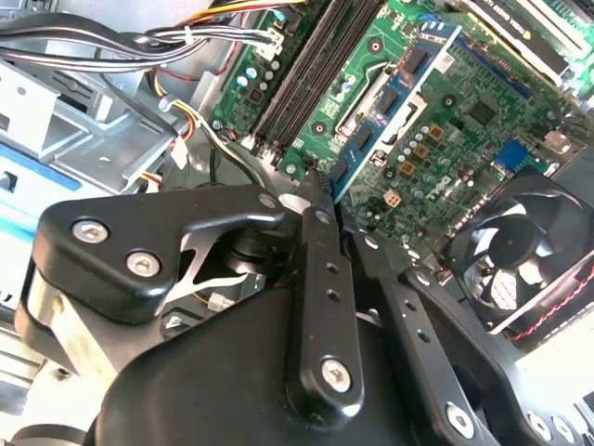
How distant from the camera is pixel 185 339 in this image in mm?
68

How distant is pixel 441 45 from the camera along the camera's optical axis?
0.431ft

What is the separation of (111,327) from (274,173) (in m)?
0.272

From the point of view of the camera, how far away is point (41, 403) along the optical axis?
40.8 centimetres

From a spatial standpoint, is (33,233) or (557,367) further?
(557,367)

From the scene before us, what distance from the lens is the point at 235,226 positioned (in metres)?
0.103

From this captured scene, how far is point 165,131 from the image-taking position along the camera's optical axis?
0.804 feet

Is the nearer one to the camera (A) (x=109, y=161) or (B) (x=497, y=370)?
(B) (x=497, y=370)

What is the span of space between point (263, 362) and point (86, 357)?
34mm

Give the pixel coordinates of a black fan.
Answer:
[520, 246]

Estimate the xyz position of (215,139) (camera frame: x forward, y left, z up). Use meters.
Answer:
(0.301, 0.066, 0.065)

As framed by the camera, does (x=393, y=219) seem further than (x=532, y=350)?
Yes

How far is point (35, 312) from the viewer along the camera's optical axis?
80mm

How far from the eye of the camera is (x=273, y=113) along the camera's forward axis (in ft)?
0.960

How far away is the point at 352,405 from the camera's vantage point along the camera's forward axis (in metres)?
0.062

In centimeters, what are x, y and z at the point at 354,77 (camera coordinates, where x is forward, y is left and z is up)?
(28.5, -4.5, 11.1)

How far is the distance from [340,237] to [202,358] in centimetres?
7.7

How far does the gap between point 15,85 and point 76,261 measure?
0.421 feet
